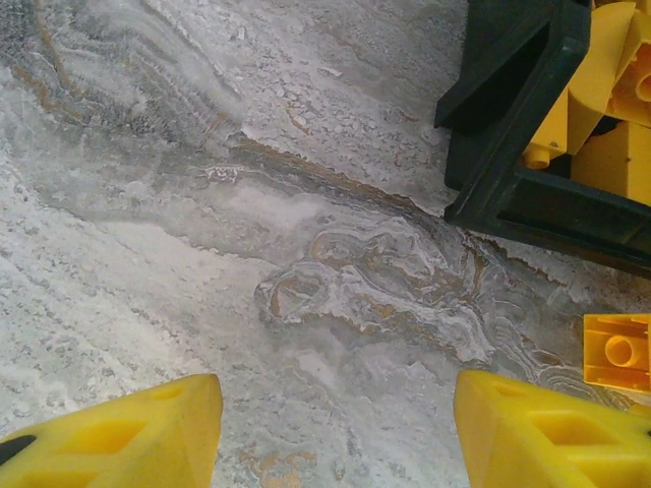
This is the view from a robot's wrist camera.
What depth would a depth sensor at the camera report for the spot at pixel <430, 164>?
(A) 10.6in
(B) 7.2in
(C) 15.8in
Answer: B
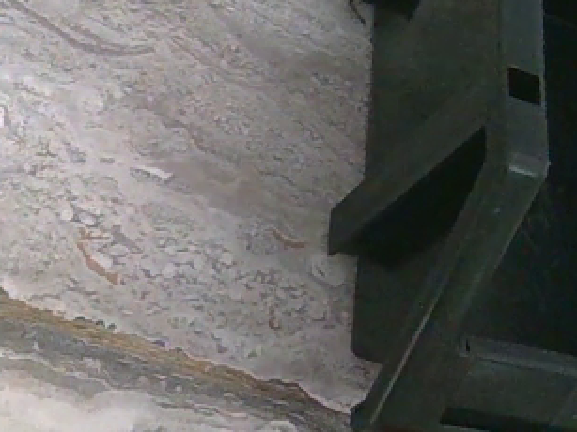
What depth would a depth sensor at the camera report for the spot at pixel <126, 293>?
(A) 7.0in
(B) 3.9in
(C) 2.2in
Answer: A
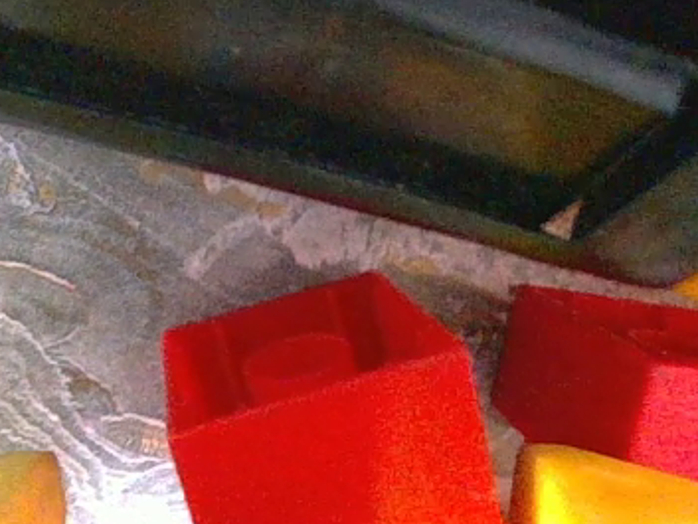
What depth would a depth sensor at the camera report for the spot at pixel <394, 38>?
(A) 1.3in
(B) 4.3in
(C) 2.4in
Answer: C
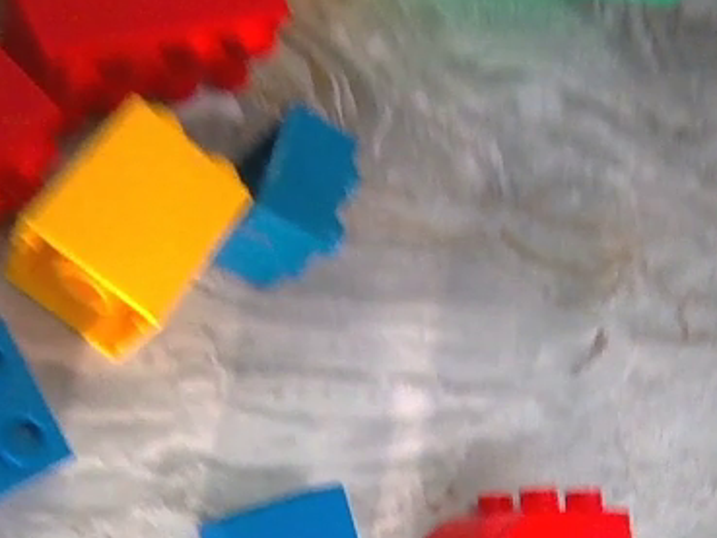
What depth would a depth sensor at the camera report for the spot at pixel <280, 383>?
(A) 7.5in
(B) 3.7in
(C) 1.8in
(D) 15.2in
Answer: A
